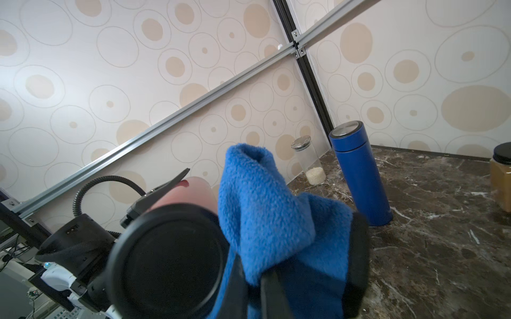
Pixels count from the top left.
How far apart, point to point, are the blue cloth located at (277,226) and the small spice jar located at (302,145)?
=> Approx. 52.0cm
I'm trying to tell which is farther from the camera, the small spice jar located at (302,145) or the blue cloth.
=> The small spice jar
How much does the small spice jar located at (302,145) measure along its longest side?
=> Approx. 16.6cm
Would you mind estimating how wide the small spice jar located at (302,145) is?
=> Approx. 6.2cm
